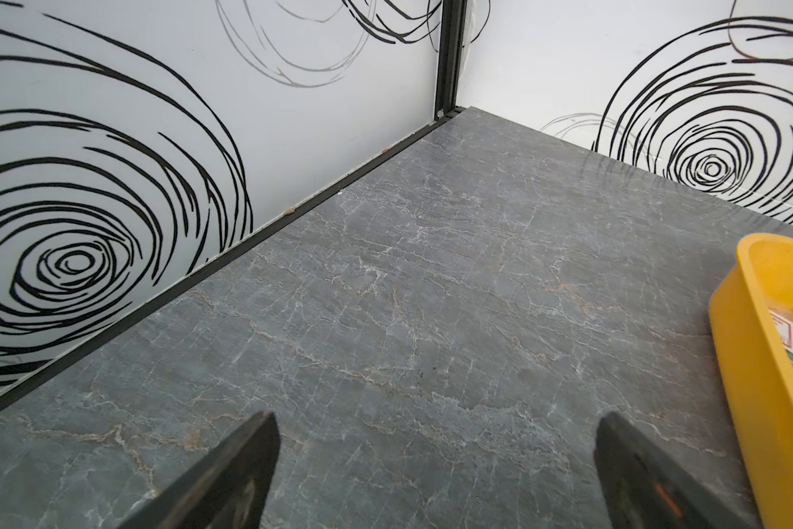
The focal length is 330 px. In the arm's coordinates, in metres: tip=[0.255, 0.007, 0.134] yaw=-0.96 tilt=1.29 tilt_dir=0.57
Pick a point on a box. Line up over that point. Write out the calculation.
Box: at (749, 346)
Where the gripper would land: (407, 518)
Gap right in the picture ≈ 0.226 m
Gap up in the picture ≈ 0.082 m
Picture right, in the arm's axes = (cos(yaw), sin(yaw)) = (cos(-0.96), sin(-0.96)) = (0.574, -0.819)
Picture up, in the arm's axes = (-sin(yaw), cos(yaw)) = (0.819, 0.574)
Move = gap right * picture right + gap up * picture up = 0.226 * (0.574, -0.819) + 0.082 * (0.819, 0.574) = (0.197, -0.138) m
Goal = tip + move = (0.255, 0.007) + (0.197, -0.138) = (0.452, -0.131) m
Length of the move = sqrt(0.197^2 + (-0.138)^2) = 0.241 m
Lined up to begin with (within 0.02 m)? 0.241 >= 0.02, so no
